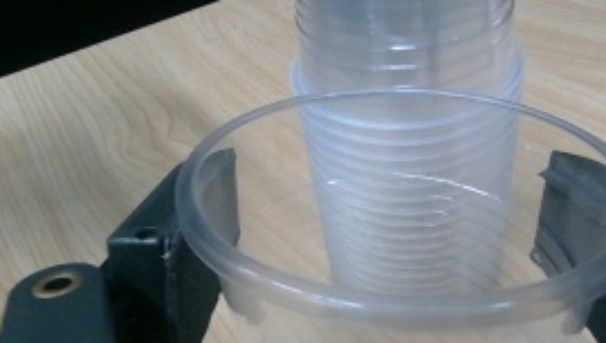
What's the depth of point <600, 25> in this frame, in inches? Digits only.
13.2
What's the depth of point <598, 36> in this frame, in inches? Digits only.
12.8
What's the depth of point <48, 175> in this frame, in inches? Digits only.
11.6
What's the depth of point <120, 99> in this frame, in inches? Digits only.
14.0
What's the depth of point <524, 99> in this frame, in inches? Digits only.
11.0
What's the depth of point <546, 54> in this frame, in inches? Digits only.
12.4
